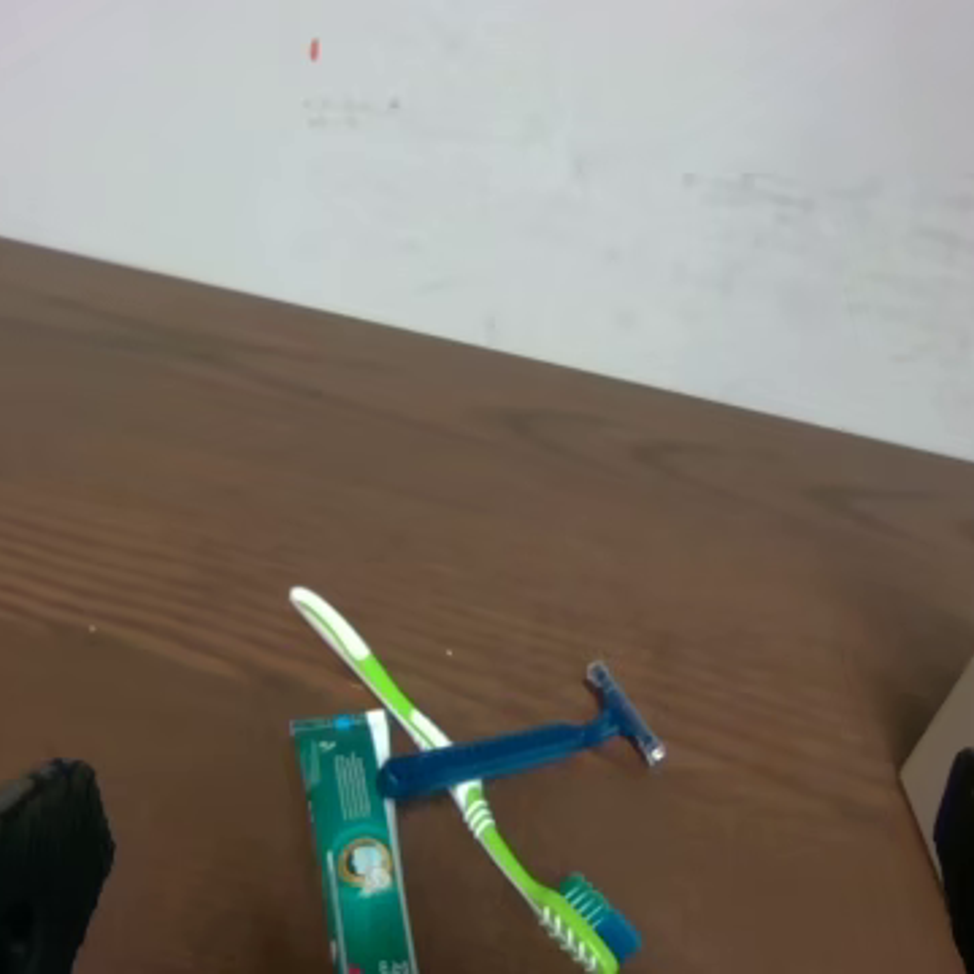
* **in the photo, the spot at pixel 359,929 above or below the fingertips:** below
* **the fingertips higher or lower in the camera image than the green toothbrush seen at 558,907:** higher
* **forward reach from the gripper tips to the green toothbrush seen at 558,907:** 10.7 centimeters
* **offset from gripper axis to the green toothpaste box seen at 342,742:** 5.3 centimeters to the left; 13.2 centimeters down
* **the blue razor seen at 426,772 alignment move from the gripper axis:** 2.4 centimeters to the left; 13.6 centimeters down
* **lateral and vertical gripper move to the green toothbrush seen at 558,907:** 1.7 centimeters to the right; 15.3 centimeters down
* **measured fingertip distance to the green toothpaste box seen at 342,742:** 21.0 centimeters
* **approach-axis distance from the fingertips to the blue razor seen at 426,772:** 14.5 centimeters
